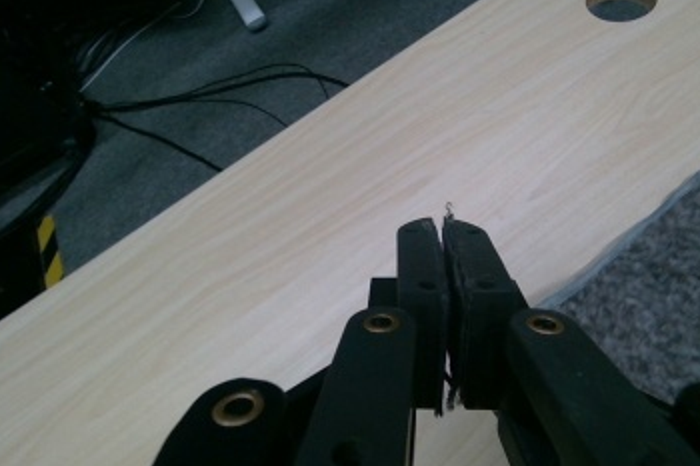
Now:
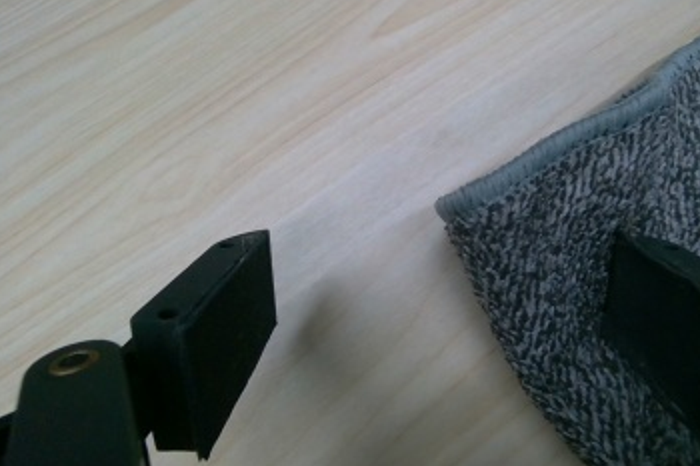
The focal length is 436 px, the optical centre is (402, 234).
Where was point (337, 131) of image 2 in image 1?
[519, 246]
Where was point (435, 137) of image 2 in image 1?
[569, 247]
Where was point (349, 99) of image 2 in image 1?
[521, 230]
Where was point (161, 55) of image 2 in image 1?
[416, 211]
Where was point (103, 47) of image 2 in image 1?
[383, 208]
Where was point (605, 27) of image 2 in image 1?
[646, 189]
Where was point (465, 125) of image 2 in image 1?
[584, 241]
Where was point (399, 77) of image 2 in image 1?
[545, 218]
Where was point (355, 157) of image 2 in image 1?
[530, 259]
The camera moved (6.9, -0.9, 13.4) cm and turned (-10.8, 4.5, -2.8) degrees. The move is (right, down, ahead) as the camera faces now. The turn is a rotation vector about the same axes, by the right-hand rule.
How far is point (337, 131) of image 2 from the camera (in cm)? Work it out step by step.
Match in image 1: (519, 246)
Lens distortion: small
Without the rotation = (519, 246) rotated by (10.8, -4.5, 2.8) degrees = (485, 169)
Parallax in x = 485 − 337 = 148 px
Pixels from centre = 485 − 402 = 83 px
Depth = (focal length × move right − pixels from centre × move ahead) / parallax = (436 × 6.9 − 83 × 13.4) / 148 = (3008.4 − 1112.2) / 148 = 1896.2 / 148 = 12.8 cm
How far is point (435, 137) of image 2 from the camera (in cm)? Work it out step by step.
Match in image 1: (569, 247)
Lens distortion: small
Without the rotation = (569, 247) rotated by (10.8, -4.5, 2.8) degrees = (533, 172)
Parallax in x = 533 − 435 = 98 px
Pixels from centre = 533 − 402 = 131 px
Depth = (focal length × move right − pixels from centre × move ahead) / parallax = (436 × 6.9 − 131 × 13.4) / 98 = (3008.4 − 1755.4) / 98 = 1253 / 98 = 12.8 cm
